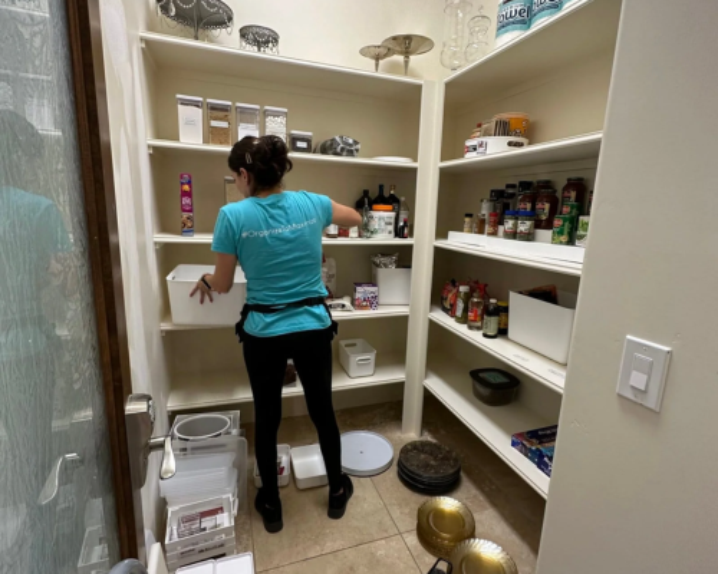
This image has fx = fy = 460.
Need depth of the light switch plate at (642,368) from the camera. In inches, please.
~33.4 inches

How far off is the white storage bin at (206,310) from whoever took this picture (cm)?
~164.0 centimeters

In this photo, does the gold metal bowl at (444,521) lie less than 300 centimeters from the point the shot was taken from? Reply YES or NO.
YES

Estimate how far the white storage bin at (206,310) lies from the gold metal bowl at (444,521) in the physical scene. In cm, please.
~111.4 centimeters

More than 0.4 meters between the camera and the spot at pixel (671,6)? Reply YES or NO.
YES

